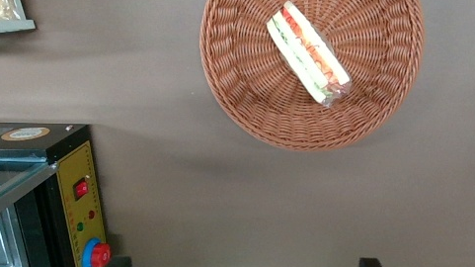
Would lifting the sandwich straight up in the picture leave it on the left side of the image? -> No
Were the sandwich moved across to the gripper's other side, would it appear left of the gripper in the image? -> Yes
